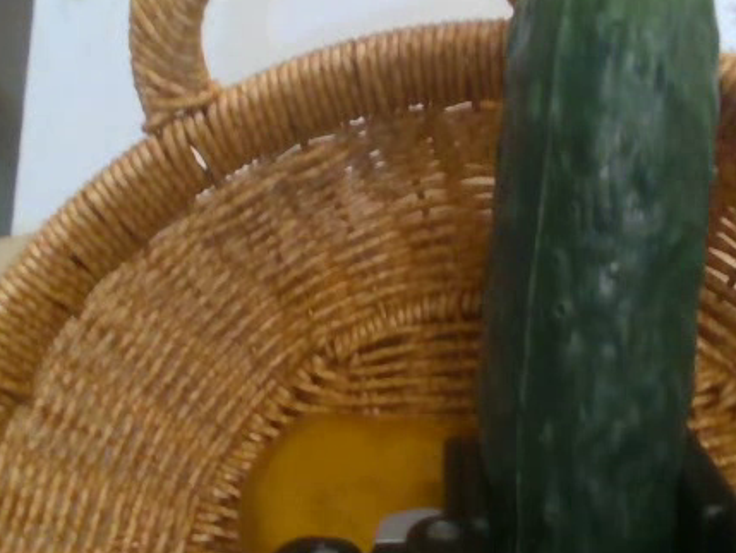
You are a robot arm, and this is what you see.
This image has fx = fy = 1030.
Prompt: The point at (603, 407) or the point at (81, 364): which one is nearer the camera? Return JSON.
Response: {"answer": "point at (603, 407)"}

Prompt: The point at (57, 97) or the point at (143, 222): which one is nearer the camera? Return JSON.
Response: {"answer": "point at (143, 222)"}

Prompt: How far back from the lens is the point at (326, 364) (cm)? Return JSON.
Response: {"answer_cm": 29.1}

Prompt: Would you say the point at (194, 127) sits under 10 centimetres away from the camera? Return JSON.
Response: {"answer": false}

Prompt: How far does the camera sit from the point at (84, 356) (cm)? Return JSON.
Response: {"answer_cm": 26.9}

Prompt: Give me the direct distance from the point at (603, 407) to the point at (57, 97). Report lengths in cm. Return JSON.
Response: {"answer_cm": 30.3}

